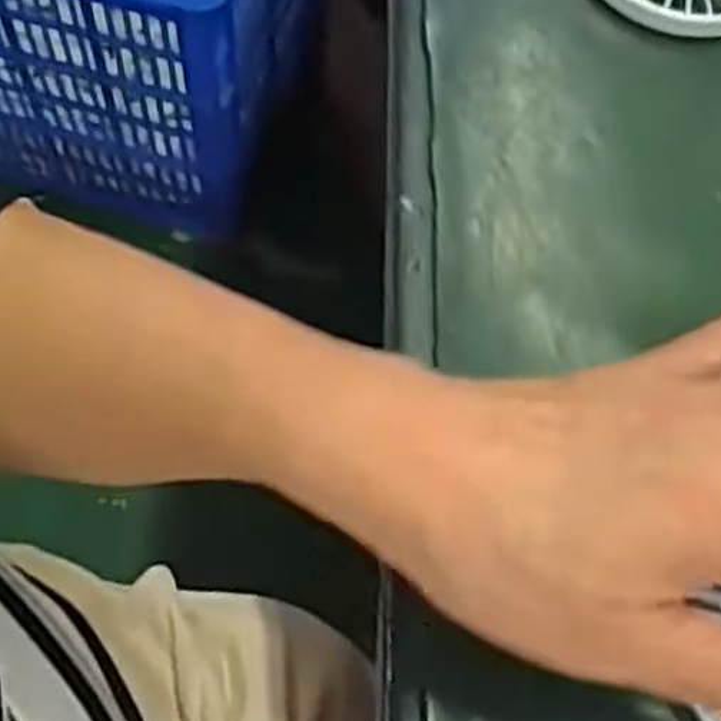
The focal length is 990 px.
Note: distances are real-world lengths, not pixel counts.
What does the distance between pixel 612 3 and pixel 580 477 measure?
0.242 m

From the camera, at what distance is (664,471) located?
0.238 meters

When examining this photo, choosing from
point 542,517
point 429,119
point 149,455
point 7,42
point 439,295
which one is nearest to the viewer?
point 542,517

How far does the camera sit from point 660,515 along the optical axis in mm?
233

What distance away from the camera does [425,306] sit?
0.337 m

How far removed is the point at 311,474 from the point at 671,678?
0.094m

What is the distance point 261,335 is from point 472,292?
8.8 cm

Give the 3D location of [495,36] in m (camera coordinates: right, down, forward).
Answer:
(0.057, -0.136, 0.403)

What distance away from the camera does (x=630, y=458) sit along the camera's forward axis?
240 millimetres

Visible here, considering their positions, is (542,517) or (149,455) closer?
(542,517)

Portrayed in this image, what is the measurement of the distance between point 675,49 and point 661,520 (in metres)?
0.234

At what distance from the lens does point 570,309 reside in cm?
33.9

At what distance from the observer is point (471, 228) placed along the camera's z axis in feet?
1.157

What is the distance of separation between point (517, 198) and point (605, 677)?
179 millimetres

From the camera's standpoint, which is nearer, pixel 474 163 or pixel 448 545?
pixel 448 545

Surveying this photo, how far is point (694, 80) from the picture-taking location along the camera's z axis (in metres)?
0.381

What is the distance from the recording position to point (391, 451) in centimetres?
24.5

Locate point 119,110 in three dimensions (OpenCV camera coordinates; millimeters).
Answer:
(-253, -261, 1014)

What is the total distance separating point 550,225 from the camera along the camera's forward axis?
0.353 m

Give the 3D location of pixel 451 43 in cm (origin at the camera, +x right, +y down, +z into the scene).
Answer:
(3.8, -13.1, 39.8)

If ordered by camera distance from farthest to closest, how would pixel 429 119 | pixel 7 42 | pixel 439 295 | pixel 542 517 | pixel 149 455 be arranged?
pixel 7 42, pixel 429 119, pixel 439 295, pixel 149 455, pixel 542 517

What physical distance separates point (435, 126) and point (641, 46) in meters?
0.094

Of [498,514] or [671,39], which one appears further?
[671,39]
